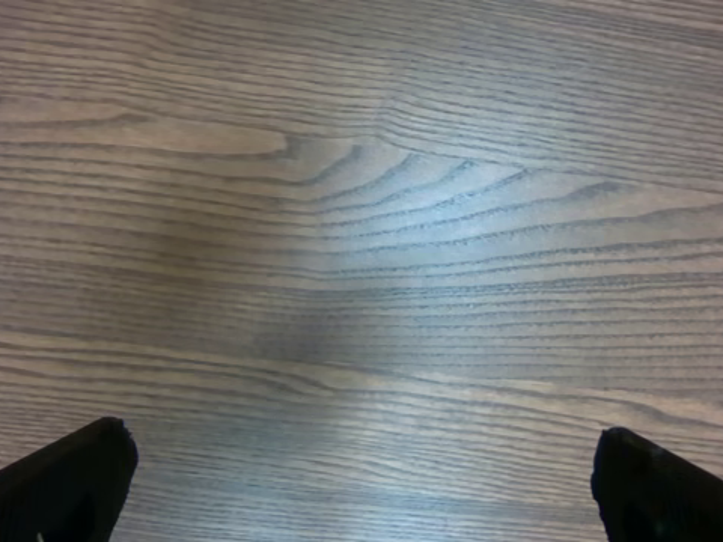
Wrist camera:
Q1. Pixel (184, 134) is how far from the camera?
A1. 25.9 centimetres

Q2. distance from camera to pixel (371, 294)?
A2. 27.0 centimetres

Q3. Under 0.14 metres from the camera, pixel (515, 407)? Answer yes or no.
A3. no

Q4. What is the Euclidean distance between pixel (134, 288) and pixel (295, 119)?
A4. 12.5 centimetres

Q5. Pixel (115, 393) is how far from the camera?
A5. 26.5 centimetres

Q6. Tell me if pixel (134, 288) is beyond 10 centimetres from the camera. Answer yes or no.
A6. yes

